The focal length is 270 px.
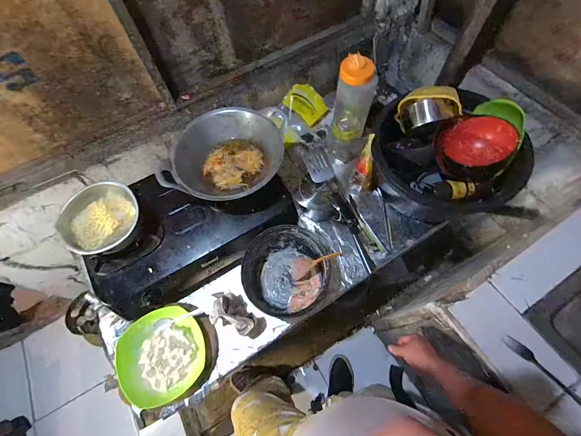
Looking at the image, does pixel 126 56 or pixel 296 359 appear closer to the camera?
pixel 126 56

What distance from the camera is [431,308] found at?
0.677 metres

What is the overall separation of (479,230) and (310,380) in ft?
3.419

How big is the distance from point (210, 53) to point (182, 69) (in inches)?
3.98

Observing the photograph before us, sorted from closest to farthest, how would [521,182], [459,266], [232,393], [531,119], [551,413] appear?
[551,413]
[521,182]
[531,119]
[232,393]
[459,266]

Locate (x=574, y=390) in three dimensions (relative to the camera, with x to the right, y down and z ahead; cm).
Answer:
(55.8, 33.8, 53.9)

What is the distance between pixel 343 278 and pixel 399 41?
98.4 centimetres

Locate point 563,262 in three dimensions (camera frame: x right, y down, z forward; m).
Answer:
(0.632, 0.103, 0.635)

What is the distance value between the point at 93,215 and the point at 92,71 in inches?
15.72

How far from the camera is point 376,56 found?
1147mm

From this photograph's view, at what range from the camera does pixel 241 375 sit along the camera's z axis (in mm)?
1243

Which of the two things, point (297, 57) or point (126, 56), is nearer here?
point (126, 56)

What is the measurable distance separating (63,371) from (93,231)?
1166 mm

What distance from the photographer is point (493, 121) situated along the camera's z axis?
28.03 inches

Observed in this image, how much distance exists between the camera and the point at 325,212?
843 millimetres

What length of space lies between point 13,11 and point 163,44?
31.0 cm

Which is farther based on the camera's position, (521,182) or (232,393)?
(232,393)

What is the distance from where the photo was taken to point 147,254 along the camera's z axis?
0.769 meters

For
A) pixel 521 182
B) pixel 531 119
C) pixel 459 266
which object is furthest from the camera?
pixel 459 266

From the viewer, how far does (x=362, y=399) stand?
39.5cm

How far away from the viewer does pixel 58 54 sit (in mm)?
691

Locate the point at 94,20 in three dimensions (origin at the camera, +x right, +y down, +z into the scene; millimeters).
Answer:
(-483, -487, 676)

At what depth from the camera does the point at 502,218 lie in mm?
1132
